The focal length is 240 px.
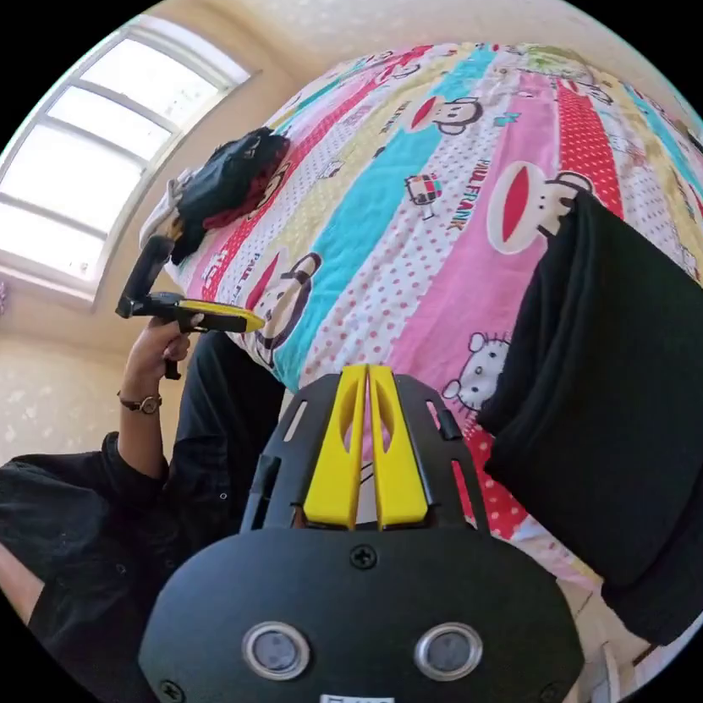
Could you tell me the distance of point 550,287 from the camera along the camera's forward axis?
0.603ft

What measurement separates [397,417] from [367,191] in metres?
0.408

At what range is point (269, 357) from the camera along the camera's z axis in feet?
1.152

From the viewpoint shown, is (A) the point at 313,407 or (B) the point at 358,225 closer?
(A) the point at 313,407

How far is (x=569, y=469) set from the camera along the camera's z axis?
4.17 inches

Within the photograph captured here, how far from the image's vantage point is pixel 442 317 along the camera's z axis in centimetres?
24.9

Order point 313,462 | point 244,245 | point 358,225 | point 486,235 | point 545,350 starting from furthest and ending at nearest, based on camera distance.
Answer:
1. point 244,245
2. point 358,225
3. point 486,235
4. point 545,350
5. point 313,462

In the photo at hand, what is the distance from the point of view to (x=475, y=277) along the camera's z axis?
24.3 centimetres

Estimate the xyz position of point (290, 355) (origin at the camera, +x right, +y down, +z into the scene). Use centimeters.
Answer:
(-8.5, 0.5, 32.8)

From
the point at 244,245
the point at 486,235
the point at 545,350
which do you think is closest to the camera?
the point at 545,350

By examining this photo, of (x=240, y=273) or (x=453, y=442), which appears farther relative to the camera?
(x=240, y=273)

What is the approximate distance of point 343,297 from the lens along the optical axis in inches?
12.40

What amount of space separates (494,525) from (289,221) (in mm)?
566

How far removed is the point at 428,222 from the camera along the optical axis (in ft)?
0.987

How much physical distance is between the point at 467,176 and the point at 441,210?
0.279 feet

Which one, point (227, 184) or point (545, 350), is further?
point (227, 184)

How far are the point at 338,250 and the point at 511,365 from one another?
0.928 feet

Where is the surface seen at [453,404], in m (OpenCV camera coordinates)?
(0.099, 0.051, 0.214)

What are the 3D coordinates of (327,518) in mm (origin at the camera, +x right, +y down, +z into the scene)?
(-7, 45, 54)

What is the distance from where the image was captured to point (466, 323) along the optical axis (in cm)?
23.3

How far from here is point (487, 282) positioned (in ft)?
0.766

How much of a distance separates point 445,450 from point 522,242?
28.4cm

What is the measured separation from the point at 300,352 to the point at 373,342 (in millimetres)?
105
